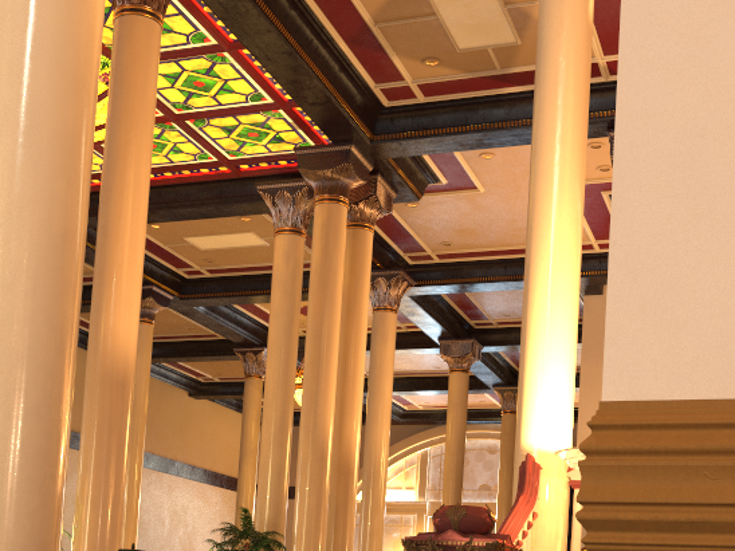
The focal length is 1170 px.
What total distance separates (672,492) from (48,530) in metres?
2.46

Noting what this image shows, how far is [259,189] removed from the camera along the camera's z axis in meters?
13.8

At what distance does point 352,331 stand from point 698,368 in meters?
11.6

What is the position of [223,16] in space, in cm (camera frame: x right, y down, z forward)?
(-122, -207, 1023)

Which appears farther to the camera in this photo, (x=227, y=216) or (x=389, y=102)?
(x=227, y=216)

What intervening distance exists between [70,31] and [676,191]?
8.80 feet

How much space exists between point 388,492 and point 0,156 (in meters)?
26.4

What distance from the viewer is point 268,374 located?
13220mm

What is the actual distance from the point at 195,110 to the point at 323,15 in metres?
2.45

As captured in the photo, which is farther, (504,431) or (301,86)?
(504,431)

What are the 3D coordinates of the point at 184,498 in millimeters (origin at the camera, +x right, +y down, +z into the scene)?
(-4182, 5066, 26495)

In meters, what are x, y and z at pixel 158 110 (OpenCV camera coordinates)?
(-2.18, -1.65, 12.62)

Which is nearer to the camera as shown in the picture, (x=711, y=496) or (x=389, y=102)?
(x=711, y=496)

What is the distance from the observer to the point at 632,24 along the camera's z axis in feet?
5.10

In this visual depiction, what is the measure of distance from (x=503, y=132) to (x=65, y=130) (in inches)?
348

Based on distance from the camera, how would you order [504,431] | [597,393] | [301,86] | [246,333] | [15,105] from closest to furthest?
1. [15,105]
2. [301,86]
3. [597,393]
4. [246,333]
5. [504,431]

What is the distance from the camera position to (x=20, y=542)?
10.8 feet

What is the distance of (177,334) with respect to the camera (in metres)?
22.4

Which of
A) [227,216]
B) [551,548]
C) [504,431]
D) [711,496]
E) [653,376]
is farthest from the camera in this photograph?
[504,431]

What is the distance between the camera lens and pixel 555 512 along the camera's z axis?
22.9 feet

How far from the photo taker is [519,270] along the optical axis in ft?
55.8

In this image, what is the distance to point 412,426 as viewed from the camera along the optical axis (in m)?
29.7

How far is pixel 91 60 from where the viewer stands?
3.81 meters
